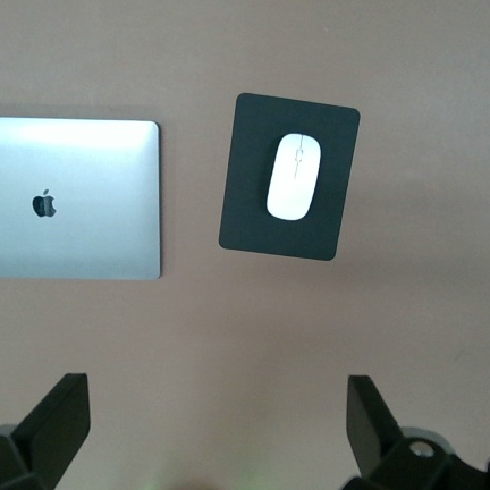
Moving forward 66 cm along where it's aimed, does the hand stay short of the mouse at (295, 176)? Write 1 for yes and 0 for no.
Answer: 0
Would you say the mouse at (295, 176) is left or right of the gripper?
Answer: right
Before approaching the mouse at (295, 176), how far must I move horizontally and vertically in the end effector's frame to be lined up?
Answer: right by 7.5 cm, then up by 9.8 cm
